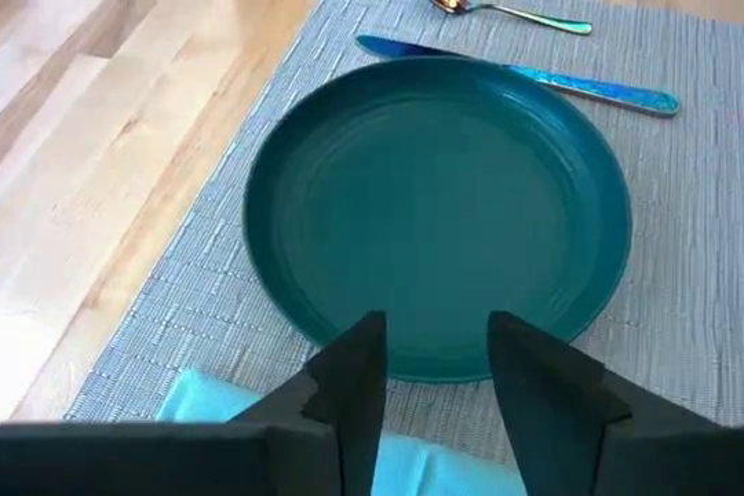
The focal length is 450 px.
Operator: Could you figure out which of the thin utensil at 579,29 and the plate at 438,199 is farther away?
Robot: the thin utensil
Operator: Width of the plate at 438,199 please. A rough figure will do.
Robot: about 21 cm
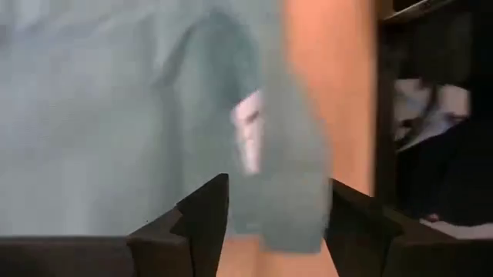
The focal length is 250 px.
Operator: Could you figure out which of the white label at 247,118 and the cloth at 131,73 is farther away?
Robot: the white label
